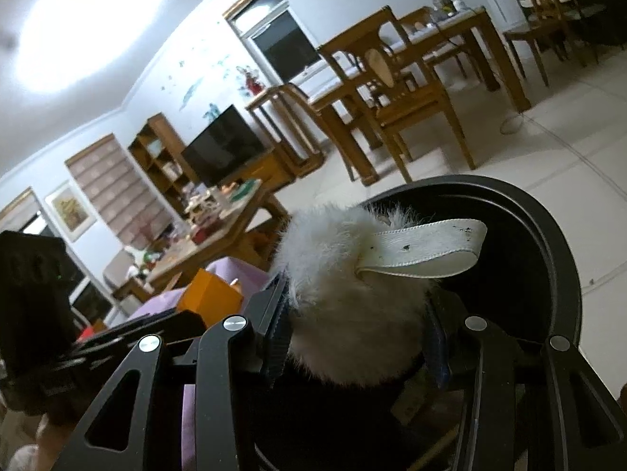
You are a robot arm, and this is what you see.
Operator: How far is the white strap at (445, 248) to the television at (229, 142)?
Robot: Best guess: 386.6 cm.
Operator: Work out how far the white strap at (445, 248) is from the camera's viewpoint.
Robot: 8.9 cm.
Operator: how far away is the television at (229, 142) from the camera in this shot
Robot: It's about 353.7 cm away.
